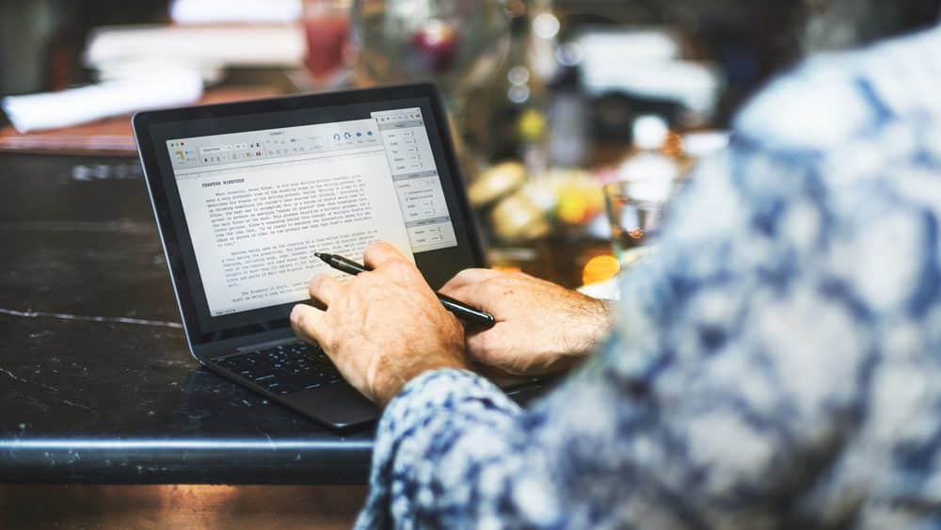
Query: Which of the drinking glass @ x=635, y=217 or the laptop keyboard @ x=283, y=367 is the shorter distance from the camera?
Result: The laptop keyboard
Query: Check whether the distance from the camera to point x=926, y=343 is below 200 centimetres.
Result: Yep
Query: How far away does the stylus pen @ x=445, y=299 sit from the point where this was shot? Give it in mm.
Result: 1268 millimetres
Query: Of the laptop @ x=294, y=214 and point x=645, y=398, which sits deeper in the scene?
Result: The laptop @ x=294, y=214
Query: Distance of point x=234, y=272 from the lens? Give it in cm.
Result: 132.0 centimetres
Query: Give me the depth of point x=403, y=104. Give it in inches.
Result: 56.6 inches
